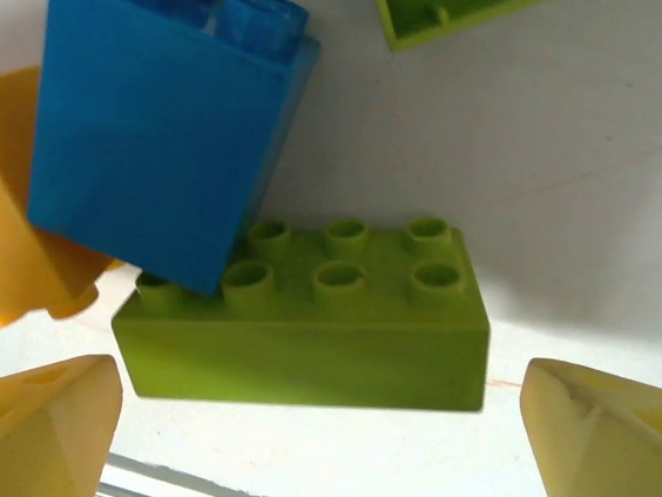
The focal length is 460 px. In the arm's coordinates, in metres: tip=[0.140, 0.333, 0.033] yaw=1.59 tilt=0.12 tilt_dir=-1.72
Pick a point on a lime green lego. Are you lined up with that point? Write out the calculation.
Lime green lego: at (356, 315)
Where the gripper would land: (322, 380)
Offset right in the image ≈ 0.006 m
Offset up in the image ≈ 0.024 m
Image right, in the arm's axes = (cos(yaw), sin(yaw)) = (cos(1.59), sin(1.59)) = (-0.019, 1.000)
Image up, in the arm's axes = (-sin(yaw), cos(yaw)) = (-1.000, -0.019)
Move = offset right × image right + offset up × image up = 0.006 × (-0.019, 1.000) + 0.024 × (-1.000, -0.019) = (-0.024, 0.006) m
New position = tip + move = (0.140, 0.333) + (-0.024, 0.006) = (0.116, 0.339) m
Length of the move = √((-0.024)² + 0.006²) = 0.025 m
Lined up (within 0.02 m)? 0.025 ≥ 0.02, so no
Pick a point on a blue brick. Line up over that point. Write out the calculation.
Blue brick: at (170, 92)
Where the gripper would land: (322, 380)
Offset right in the image ≈ -0.019 m
Offset up in the image ≈ 0.059 m
Image right, in the arm's axes = (cos(yaw), sin(yaw)) = (cos(1.59), sin(1.59)) = (-0.019, 1.000)
Image up, in the arm's axes = (-sin(yaw), cos(yaw)) = (-1.000, -0.019)
Move = offset right × image right + offset up × image up = -0.019 × (-0.019, 1.000) + 0.059 × (-1.000, -0.019) = (-0.059, -0.020) m
New position = tip + move = (0.140, 0.333) + (-0.059, -0.020) = (0.081, 0.313) m
Length of the move = √((-0.059)² + (-0.020)²) = 0.062 m
Lined up already (within 0.02 m)? 0.062 ≥ 0.02, so no
